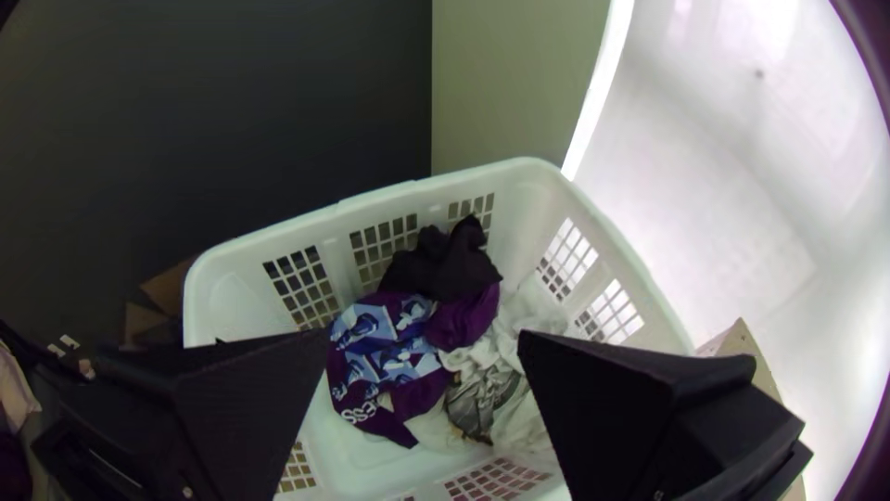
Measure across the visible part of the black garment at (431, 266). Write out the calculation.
Physical size ≈ 15.3 cm
Edge pixels: (380, 283), (482, 250)
Apparent size = √((482 - 380)² + (283 - 250)²) = 107 px
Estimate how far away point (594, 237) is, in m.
0.405
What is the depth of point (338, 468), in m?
0.394
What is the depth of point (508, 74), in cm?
60.5
